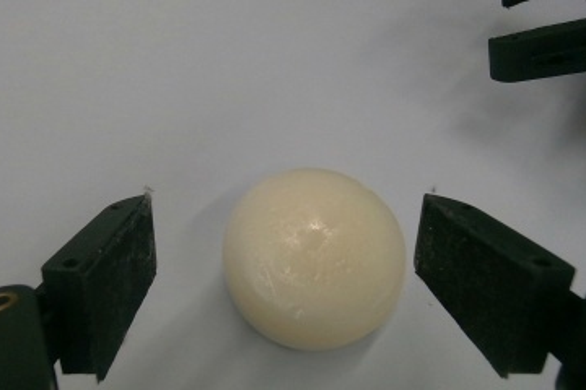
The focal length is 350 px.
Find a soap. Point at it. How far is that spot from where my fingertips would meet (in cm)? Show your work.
Where the fingertips would meet: at (281, 215), depth ≈ 11.2 cm
Soap: at (314, 257), depth ≈ 11.5 cm
Forward = object depth − fingertip depth = 11.5 − 11.2 = 0.3 cm
Right of the fingertips ≈ 1.1 cm
Down from the fingertips ≈ 1.4 cm
Straight-line distance = √(forward² + right² + down²) = √(0.3² + 1.1² + 1.4²) = 1.8 cm
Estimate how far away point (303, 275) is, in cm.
11.2
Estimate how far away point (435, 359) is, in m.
0.13
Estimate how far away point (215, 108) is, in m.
0.20
